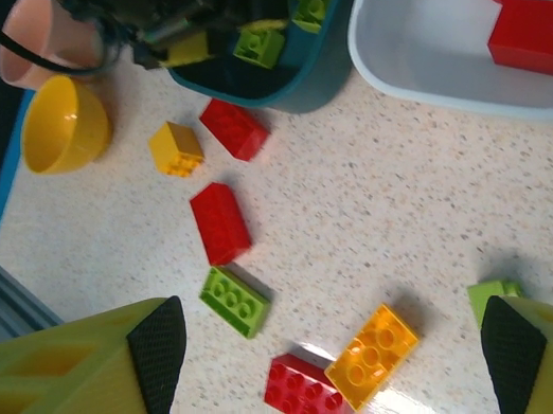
<question>Moving your eyes upward from the bottom of the picture, which do you hit first: the orange-yellow lego at (385, 340) or the yellow brick at (175, 146)?</question>
<answer>the orange-yellow lego</answer>
<question>Once the picture is rotated 180 degrees, which would have the larger top-origin y pixel value, the yellow brick at (175, 146) or the green brick at (236, 303)?</question>
<answer>the yellow brick</answer>
<question>If the aim is to nudge the orange-yellow lego at (385, 340) so it ends up further from the yellow brick at (175, 146), should the gripper contact the orange-yellow lego at (385, 340) on its right or left side from the camera's perspective?</question>
<answer>left</answer>
<question>Which way should the wrist shift in the image, left or right, to go from hovering above the green brick at (236, 303) to hovering above the orange-yellow lego at (385, 340)?</question>
<answer>right</answer>
<question>If the yellow brick at (175, 146) were knocked straight sideways toward the closer of the photo's left and right edges, which edge would it head for, left or right?</question>
<answer>left</answer>
